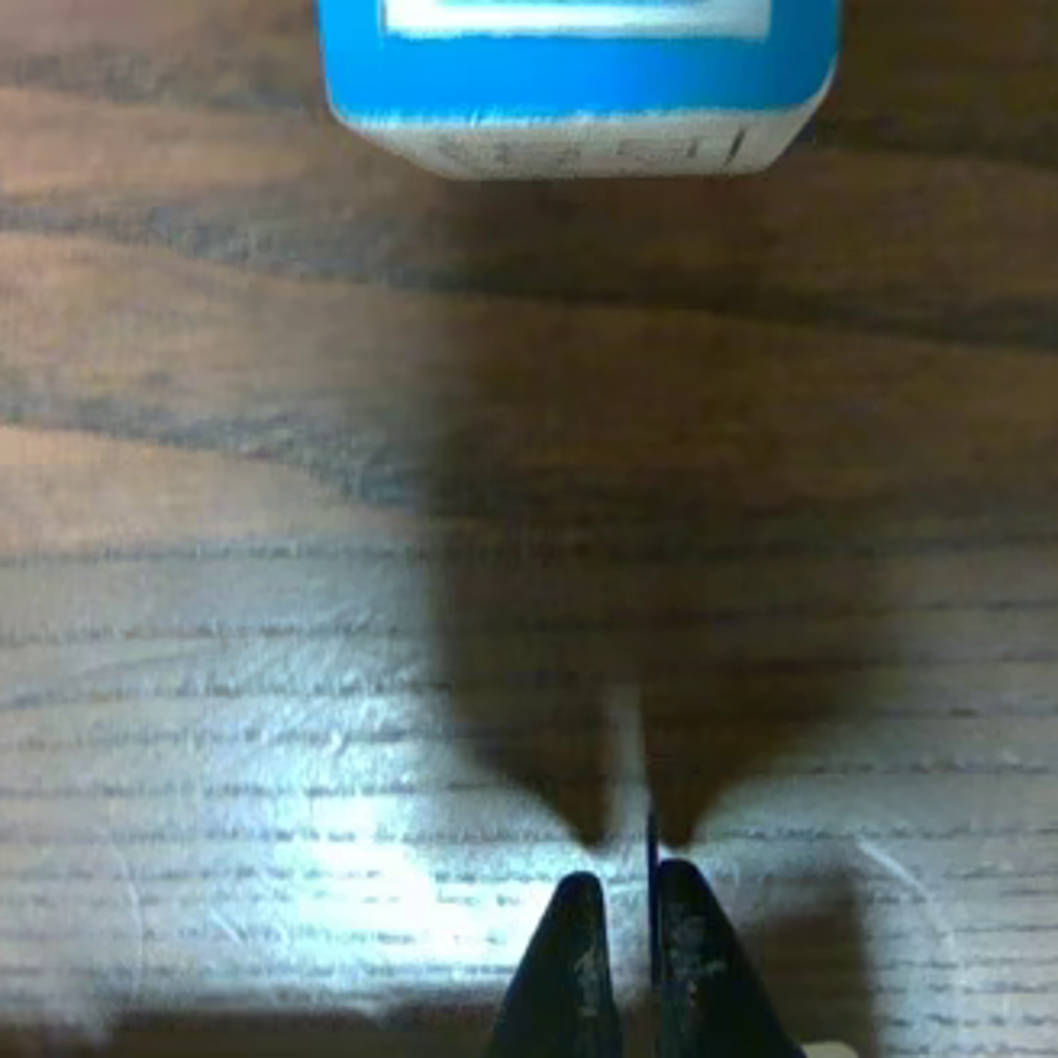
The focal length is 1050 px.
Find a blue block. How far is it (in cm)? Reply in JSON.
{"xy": [572, 82], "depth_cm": 6.0}
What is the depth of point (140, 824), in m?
0.109
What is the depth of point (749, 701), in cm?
10.2
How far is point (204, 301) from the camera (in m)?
0.095
